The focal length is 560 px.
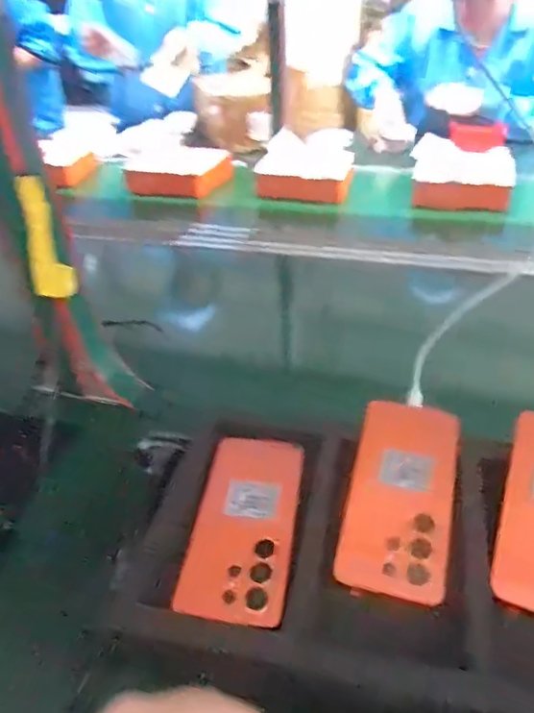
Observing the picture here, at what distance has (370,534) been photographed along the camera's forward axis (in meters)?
0.427

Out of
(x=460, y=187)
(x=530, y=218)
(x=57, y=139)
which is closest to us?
(x=460, y=187)

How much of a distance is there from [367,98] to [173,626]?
149.1 centimetres

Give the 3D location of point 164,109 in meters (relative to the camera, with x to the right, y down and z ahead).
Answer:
(-0.328, -0.792, 1.807)

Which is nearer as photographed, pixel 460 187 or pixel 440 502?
pixel 440 502

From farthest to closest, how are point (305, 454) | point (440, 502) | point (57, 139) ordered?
point (57, 139), point (305, 454), point (440, 502)

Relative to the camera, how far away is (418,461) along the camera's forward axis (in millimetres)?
466

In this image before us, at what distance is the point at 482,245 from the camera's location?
117.9 cm

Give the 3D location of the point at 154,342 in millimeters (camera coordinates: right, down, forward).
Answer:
(-457, -56, 2286)

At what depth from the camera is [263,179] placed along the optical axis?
1282 millimetres

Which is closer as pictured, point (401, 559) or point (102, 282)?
point (401, 559)

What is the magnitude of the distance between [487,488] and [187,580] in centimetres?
24.2

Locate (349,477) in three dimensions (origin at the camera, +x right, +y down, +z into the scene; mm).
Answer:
(68, 99, 465)

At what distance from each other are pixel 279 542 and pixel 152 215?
123.2cm

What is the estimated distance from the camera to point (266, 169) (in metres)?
1.275

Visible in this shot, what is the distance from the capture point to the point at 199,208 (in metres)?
1.463

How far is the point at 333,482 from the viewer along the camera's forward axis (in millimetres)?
464

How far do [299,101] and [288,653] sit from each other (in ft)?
5.109

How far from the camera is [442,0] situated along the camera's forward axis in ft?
4.854

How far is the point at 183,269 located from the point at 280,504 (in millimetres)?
1966

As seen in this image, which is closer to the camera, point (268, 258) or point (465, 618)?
point (465, 618)

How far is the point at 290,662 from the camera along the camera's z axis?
386 millimetres

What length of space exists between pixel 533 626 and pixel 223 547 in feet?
0.723
